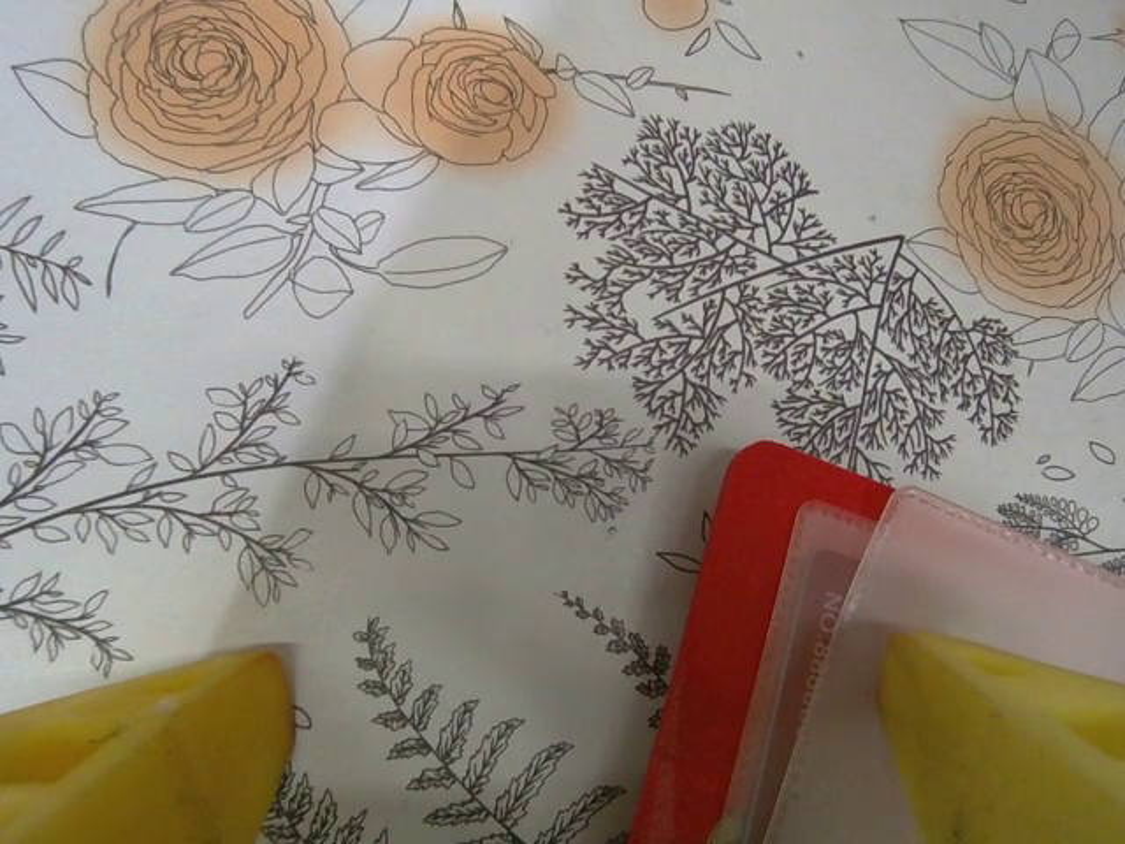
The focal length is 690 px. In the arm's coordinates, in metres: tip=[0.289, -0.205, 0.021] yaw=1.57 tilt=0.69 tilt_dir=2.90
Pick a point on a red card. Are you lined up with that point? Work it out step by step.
Red card: at (770, 482)
Where the gripper would land if it went straight down: (571, 666)
Gap right in the image ≈ 0.028 m
Gap up in the image ≈ 0.026 m
Image right, in the arm's axes = (cos(yaw), sin(yaw)) = (cos(1.57), sin(1.57)) = (0.001, 1.000)
Image up, in the arm's axes = (-sin(yaw), cos(yaw)) = (-1.000, 0.001)
Move = gap right · image right + gap up · image up = 0.028 · (0.001, 1.000) + 0.026 · (-1.000, 0.001) = (-0.026, 0.028) m
New position = tip + move = (0.289, -0.205) + (-0.026, 0.028) = (0.263, -0.177) m
Length of the move = √((-0.026)² + 0.028²) = 0.038 m
Lined up (within 0.02 m)? 0.038 ≥ 0.02, so no
